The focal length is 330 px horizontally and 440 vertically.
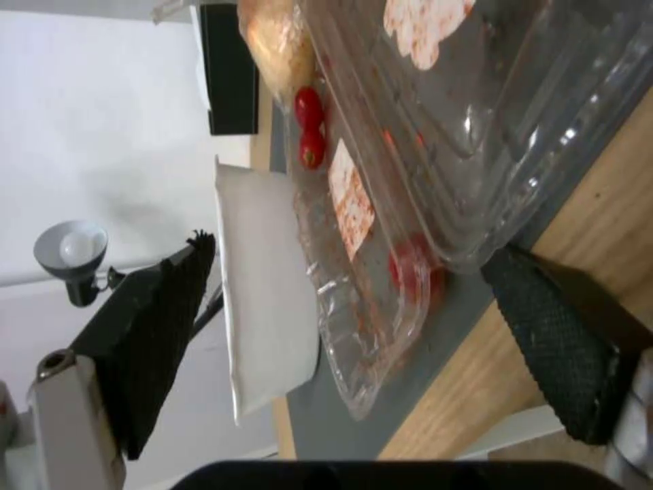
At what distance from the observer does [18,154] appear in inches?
28.35

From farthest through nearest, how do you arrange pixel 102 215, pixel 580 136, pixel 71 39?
1. pixel 102 215
2. pixel 71 39
3. pixel 580 136

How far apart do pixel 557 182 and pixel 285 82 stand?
0.810 feet

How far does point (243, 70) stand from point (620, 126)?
0.657 metres

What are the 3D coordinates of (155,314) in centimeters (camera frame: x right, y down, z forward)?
(-4.6, 1.4, 8.9)

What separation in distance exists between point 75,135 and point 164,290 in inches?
33.21

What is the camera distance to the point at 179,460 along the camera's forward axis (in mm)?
1079

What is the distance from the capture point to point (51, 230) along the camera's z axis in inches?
29.51

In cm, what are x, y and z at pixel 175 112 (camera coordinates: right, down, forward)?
(-35.4, -23.0, 77.4)

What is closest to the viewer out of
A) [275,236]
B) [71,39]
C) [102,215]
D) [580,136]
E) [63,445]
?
[63,445]

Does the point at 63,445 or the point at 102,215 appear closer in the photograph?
the point at 63,445

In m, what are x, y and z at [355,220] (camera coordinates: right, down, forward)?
(0.019, -0.011, 0.216)

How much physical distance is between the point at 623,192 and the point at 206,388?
1.329 metres

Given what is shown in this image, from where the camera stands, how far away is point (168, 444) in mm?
1102

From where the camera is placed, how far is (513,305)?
10.6 centimetres

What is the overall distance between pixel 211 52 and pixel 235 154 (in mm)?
276

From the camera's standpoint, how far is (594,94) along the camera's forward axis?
0.291ft

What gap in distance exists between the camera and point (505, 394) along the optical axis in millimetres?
131

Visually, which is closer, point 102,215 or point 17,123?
point 17,123

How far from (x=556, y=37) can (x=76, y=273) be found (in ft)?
2.913

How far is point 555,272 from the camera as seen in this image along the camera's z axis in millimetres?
97

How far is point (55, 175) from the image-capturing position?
2.529 ft

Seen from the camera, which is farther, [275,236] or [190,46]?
[190,46]
